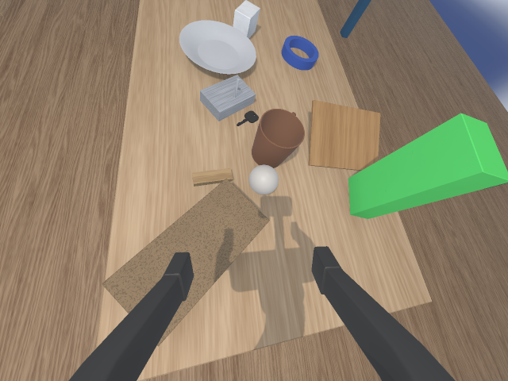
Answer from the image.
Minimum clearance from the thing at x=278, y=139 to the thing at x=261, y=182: 1.1cm
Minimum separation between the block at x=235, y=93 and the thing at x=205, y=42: 0.7cm
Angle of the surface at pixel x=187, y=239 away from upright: 90°
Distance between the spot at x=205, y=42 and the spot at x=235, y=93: 19.9cm
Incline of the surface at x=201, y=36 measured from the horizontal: 26°
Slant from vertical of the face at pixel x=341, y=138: 69°
